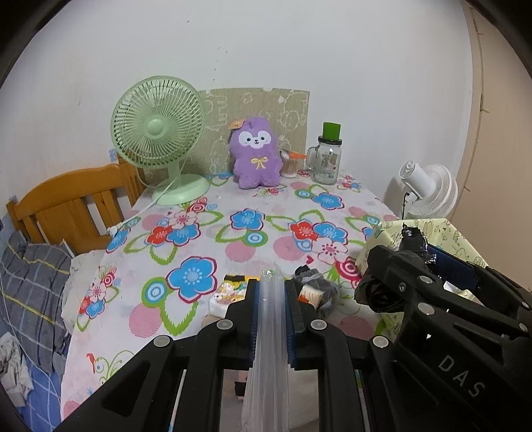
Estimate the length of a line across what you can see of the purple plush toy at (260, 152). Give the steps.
True size ≈ 12.2 cm
Edge pixels: (234, 157), (277, 149)
Apparent size = √((277 - 234)² + (157 - 149)²) = 44 px
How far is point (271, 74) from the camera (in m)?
0.489
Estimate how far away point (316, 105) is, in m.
0.574
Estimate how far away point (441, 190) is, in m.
0.585
